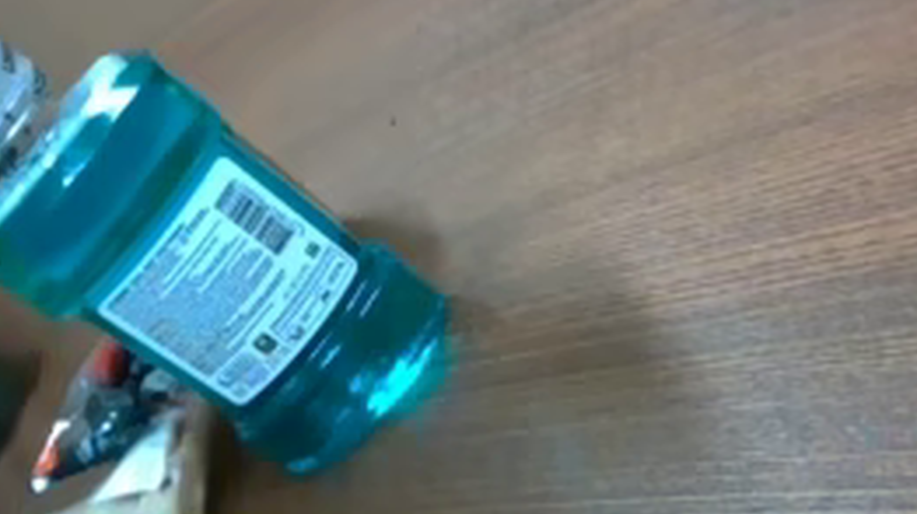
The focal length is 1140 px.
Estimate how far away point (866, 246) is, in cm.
26.3
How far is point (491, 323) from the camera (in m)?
0.353
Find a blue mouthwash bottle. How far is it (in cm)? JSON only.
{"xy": [155, 236], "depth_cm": 31.7}
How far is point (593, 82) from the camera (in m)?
0.388
